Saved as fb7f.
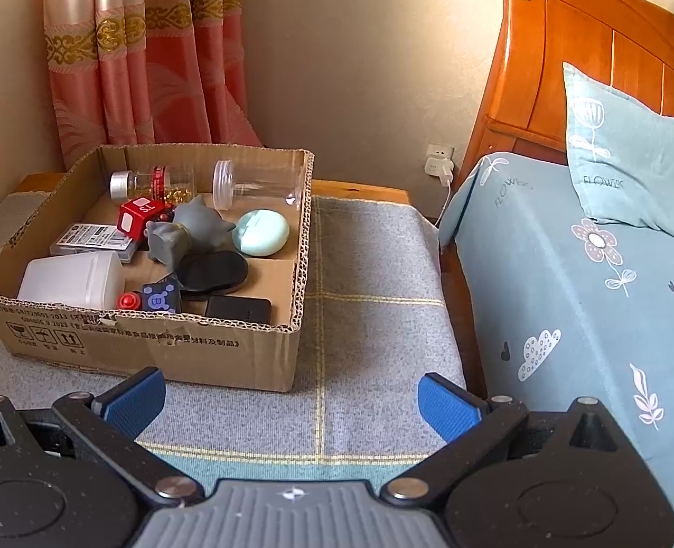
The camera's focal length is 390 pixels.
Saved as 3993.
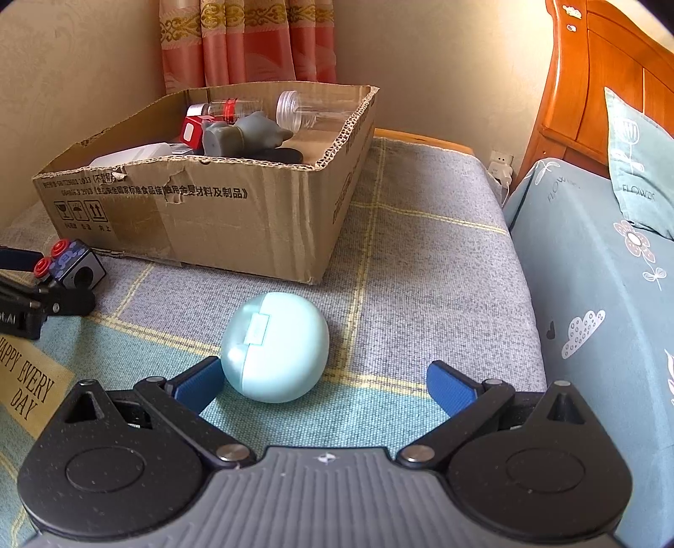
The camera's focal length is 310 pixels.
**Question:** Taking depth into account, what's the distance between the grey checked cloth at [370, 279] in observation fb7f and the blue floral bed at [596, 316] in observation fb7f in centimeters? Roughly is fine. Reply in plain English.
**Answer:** Approximately 46 centimetres.

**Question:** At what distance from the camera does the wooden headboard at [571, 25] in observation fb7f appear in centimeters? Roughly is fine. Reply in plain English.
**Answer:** It's about 75 centimetres away.

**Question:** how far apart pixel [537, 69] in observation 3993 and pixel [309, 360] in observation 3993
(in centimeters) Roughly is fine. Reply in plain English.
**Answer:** approx 114 centimetres

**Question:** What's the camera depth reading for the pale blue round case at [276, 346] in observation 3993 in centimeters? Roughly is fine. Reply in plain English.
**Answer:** The depth is 12 centimetres.

